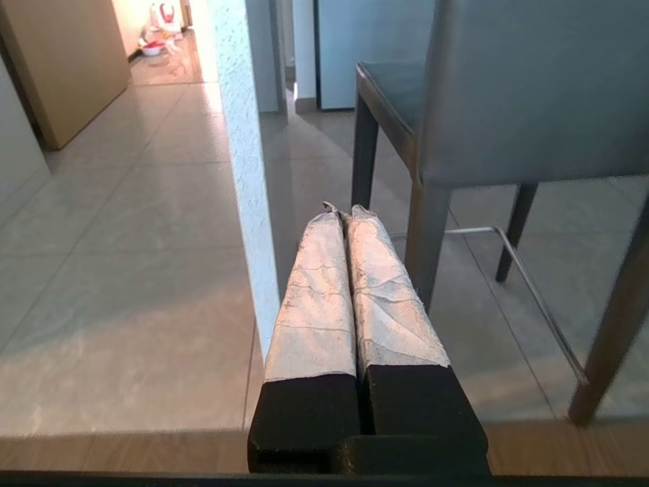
### distance from camera to the surface at (153, 124), in centimeters? No need to be exact. Write numbers in words.
Two hundred twenty-three centimetres

### Which is farther away in this picture, the surface at (185, 93) or the surface at (424, 124)?
The surface at (185, 93)

### How far back from the lens is the surface at (648, 134), in centimeters? No need to be exact. Write numbers in words.
Fifty centimetres

### How far does the surface at (543, 116) lie from the point of view of this shot, in centimeters? No need to be exact. Write numbers in words.
Forty-seven centimetres

### How far does the surface at (517, 226) lie from the point of view of this shot, in centimeters? No need to be exact. Write numbers in words.
One hundred eight centimetres

### Checking: how far is the surface at (149, 270) from my camera right now, in centimeters? No need to be exact. Write numbers in words.
One hundred twenty-six centimetres

### What distance is there between the surface at (517, 226) and the surface at (185, 93), in centimeters? No need to be exact. Write numbers in words.
Two hundred twenty-one centimetres

### How far off is the surface at (648, 134) from the surface at (543, 116), in centimeters? No need to be exact. Write numbers in words.
Thirteen centimetres

